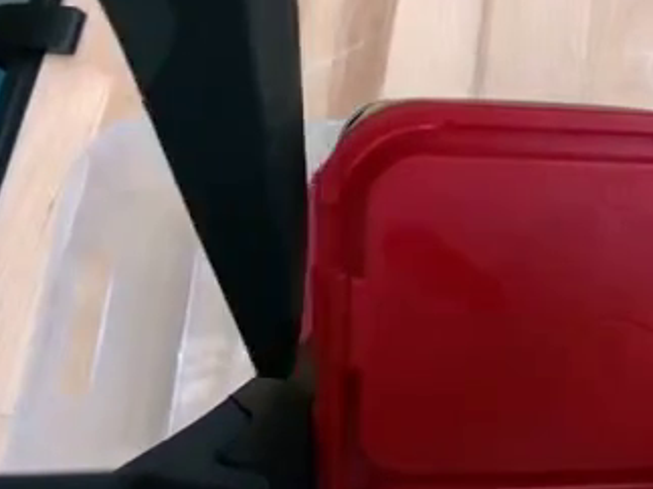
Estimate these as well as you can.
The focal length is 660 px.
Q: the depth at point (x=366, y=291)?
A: 6.8cm.
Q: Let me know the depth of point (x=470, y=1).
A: 31.2cm.
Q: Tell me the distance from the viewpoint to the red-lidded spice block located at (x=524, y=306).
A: 6.6cm.
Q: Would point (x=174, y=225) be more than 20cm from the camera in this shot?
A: Yes.
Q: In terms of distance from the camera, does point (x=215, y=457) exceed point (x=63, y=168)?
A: No.
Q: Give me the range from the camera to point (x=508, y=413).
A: 6.9cm.
